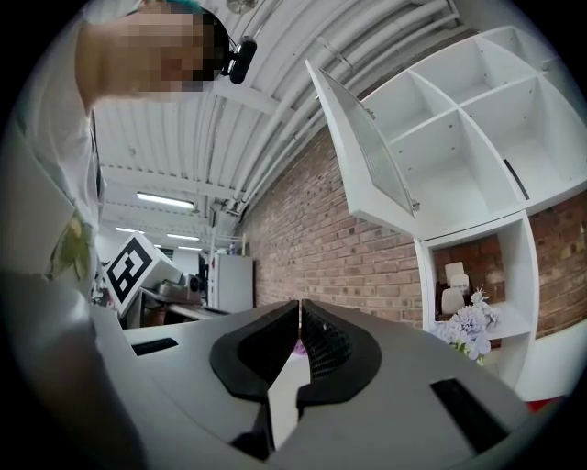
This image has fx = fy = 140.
In terms of distance to the camera, between point (x=217, y=116) and point (x=352, y=266) the larger belongs to point (x=217, y=116).
The distance from the camera to point (x=333, y=278) is 2.9 ft.
Between point (x=292, y=180) and point (x=220, y=174), the object deeper in the scene is point (x=220, y=174).
